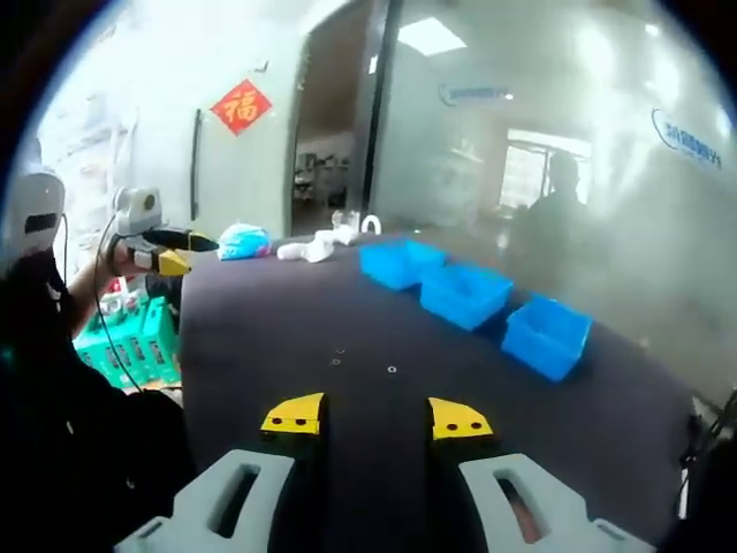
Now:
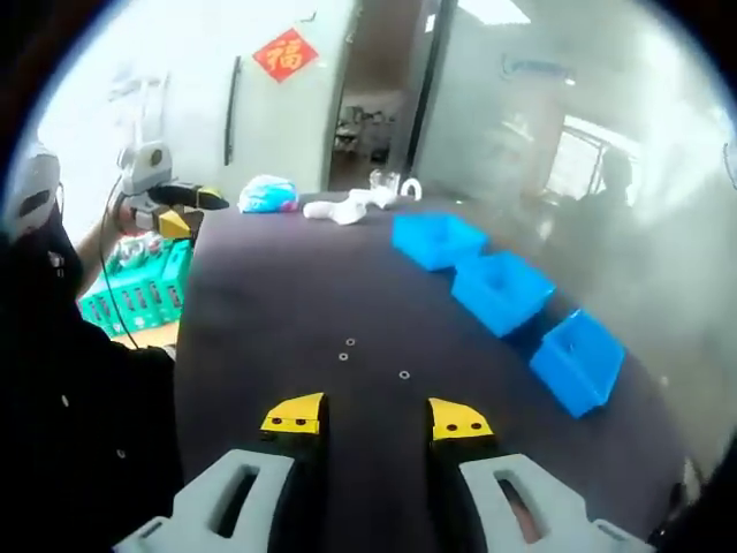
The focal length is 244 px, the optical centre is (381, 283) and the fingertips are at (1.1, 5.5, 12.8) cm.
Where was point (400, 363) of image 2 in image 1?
[387, 362]
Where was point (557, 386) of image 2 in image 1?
[532, 359]
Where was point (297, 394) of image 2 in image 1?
[297, 395]
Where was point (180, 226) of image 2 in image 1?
[179, 263]
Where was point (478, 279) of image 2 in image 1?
[443, 287]
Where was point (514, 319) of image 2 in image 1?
[481, 314]
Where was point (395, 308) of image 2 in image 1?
[374, 321]
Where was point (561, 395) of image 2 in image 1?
[537, 365]
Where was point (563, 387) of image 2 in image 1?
[538, 358]
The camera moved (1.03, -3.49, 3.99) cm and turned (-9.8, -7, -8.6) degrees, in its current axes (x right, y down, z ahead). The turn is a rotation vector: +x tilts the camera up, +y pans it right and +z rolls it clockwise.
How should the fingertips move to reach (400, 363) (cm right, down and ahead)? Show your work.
In image 1: (387, 362)
Lens distortion: small
With the camera's turn undone = (387, 362) rotated by (9.8, 7, 8.6) degrees = (408, 321)
Parallax in y = 321 - 363 = -42 px
Pixels from centre = 321 - 283 = 38 px
Depth = (focal length * move down - pixels from centre * move ahead) / parallax = (244 * (-3.49) - 38 * 3.99) / (-42) = (-851.56 - 151.62) / (-42) = -1003.18 / (-42) = 23.9 cm
Right of the camera ~ 1.9 cm
Down from the camera ~ 8.2 cm
Offset = (right, down, depth) - fingertips = (1.9, 8.2, 23.9) - (1.1, 5.5, 12.8) = (0.8, 2.7, 11.1) cm
If I closed now, would that point be between the fingertips? no
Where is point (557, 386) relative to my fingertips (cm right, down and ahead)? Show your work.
In image 1: (532, 359)
Lens distortion: too large to triangulate
Estimated depth ~ 22.1 cm
Right of the camera ~ 21.6 cm
Down from the camera ~ 12.7 cm
Offset = (right, down, depth) - fingertips = (21.6, 12.7, 22.1) - (1.1, 5.5, 12.8) = (20.5, 7.2, 9.3) cm
If I closed now, would that point be between the fingertips? no
